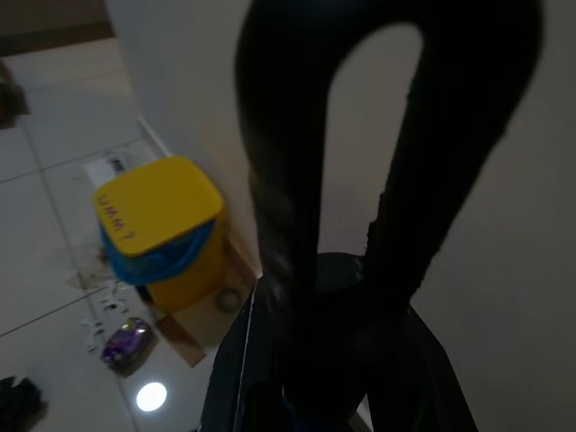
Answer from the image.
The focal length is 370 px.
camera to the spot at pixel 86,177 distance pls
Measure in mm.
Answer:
1155 mm
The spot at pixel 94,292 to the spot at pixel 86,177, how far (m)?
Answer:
0.437 m
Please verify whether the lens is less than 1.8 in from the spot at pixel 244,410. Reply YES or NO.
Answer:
NO
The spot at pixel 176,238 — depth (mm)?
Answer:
683 mm
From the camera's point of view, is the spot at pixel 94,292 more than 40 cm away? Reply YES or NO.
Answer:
YES
